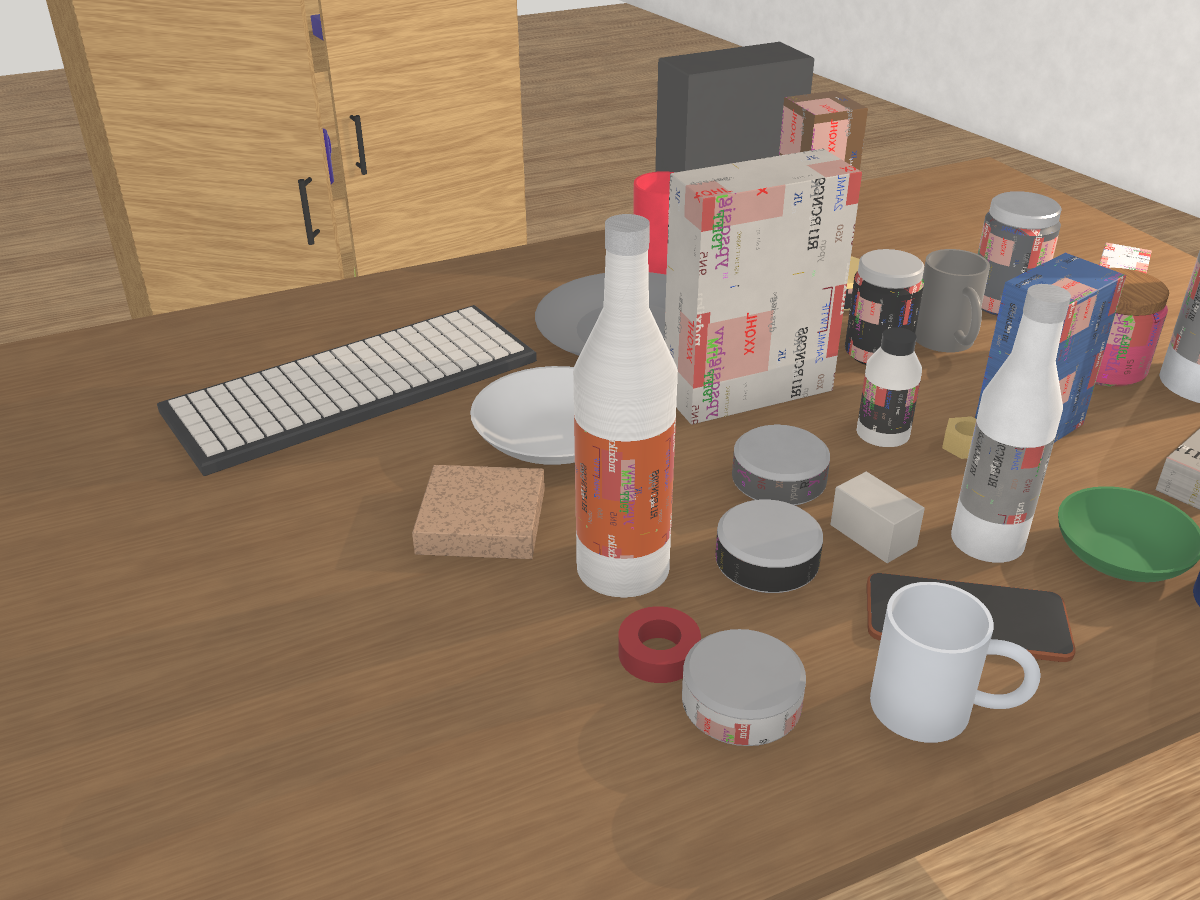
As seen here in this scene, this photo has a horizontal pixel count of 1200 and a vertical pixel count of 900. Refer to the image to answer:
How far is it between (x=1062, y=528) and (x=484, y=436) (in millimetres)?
497

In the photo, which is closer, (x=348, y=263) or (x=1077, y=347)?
(x=1077, y=347)

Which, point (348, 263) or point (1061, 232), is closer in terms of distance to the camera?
point (1061, 232)

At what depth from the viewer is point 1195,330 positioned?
1106mm

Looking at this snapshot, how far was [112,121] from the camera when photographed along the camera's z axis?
6.256 ft

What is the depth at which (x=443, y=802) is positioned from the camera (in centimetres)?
73.9

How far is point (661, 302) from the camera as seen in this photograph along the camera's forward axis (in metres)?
1.297

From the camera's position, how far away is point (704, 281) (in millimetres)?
1015

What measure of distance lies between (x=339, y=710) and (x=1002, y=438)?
1.751 feet

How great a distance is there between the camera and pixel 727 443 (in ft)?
3.527

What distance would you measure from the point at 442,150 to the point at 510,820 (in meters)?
1.782

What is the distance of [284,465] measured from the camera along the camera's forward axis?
3.437 feet

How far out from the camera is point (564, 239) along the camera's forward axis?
1453 millimetres

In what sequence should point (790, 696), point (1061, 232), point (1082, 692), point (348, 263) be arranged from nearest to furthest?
point (790, 696)
point (1082, 692)
point (1061, 232)
point (348, 263)

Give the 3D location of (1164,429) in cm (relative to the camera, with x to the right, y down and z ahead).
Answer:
(54.4, -2.0, 109.3)

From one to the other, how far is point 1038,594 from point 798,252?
36.8cm

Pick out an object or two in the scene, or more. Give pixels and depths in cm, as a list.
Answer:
- jar [1016, 239]: 122.2 cm
- mug [951, 300]: 118.1 cm

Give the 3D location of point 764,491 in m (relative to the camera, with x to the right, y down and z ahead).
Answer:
(0.143, 0.036, 0.986)
